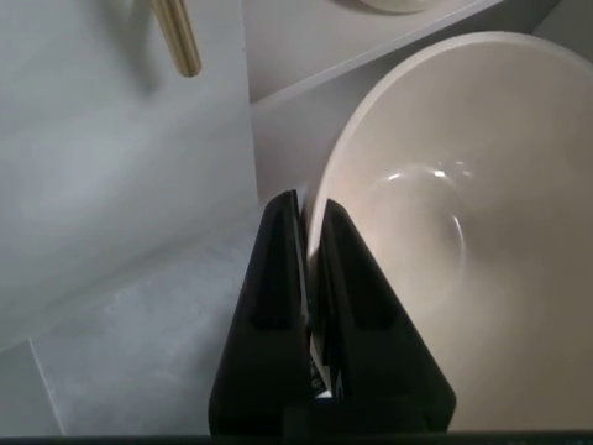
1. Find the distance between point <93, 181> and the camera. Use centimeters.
26.4 centimeters
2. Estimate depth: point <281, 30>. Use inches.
13.8 inches
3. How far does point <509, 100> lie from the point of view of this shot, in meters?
0.155 meters
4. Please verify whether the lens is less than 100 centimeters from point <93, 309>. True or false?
True
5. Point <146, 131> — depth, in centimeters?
24.7 centimeters
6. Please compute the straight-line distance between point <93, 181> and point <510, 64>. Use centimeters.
24.5 centimeters
